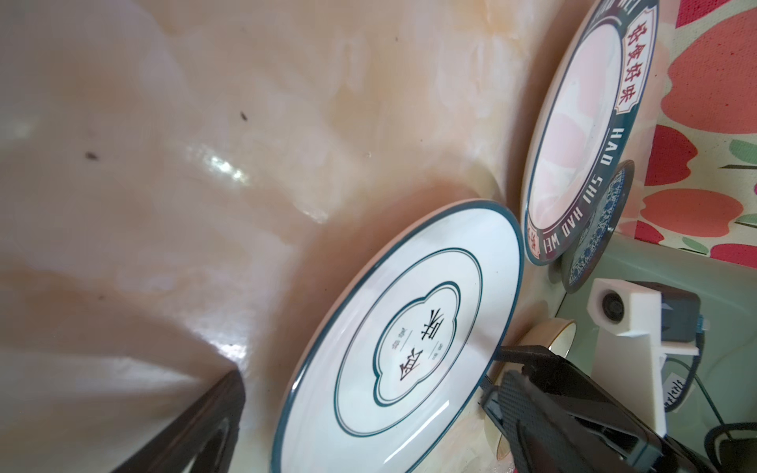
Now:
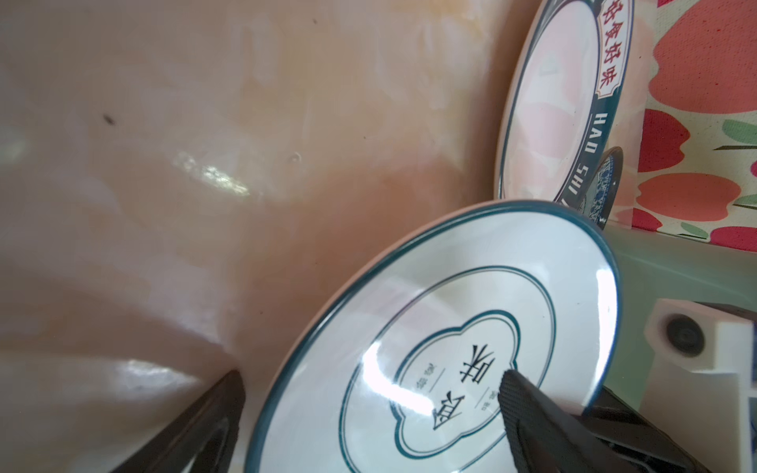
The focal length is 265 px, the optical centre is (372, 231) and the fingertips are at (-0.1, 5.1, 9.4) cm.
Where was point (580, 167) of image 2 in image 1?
[595, 178]
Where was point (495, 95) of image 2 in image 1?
[530, 106]
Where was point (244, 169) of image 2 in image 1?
[329, 164]
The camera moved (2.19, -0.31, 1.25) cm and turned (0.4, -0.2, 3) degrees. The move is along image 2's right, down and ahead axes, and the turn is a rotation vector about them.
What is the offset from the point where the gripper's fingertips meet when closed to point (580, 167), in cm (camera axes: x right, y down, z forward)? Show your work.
Match in image 1: (595, 178)
Lens distortion: small
Corrected for the turn = (595, 178) rotated by (-0.4, 0.2, -3) degrees = (593, 168)
Shift in x = 593 - 580 = 13 px
Pixels from centre = 593 - 372 = 221 px
Depth = (focal length × move right - pixels from centre × move ahead) / shift = (265 × 2.19 - 221 × 1.25) / 13 = (580.35 - 276.25) / 13 = 304.1 / 13 = 23.4 cm
Right of the camera ≈ 18.4 cm
Down from the camera ≈ -5.3 cm
Offset = (right, down, depth) - fingertips = (18.4, -5.3, 23.4) - (-0.1, 5.1, 9.4) = (18.5, -10.4, 14.0) cm
Would closing now pinch that exact spot? no
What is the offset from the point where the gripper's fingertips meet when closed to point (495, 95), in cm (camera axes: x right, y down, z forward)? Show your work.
Match in image 1: (530, 106)
Lens distortion: small
Corrected for the turn = (530, 106) rotated by (-0.4, 0.2, -3) degrees = (524, 100)
Shift in x = 524 - 495 = 29 px
Pixels from centre = 524 - 372 = 152 px
Depth = (focal length × move right - pixels from centre × move ahead) / shift = (265 × 2.19 - 152 × 1.25) / 29 = (580.35 - 190) / 29 = 390.35 / 29 = 13.5 cm
Right of the camera ≈ 6.2 cm
Down from the camera ≈ -6.5 cm
Offset = (right, down, depth) - fingertips = (6.2, -6.5, 13.5) - (-0.1, 5.1, 9.4) = (6.3, -11.6, 4.1) cm
Would closing now pinch that exact spot? no
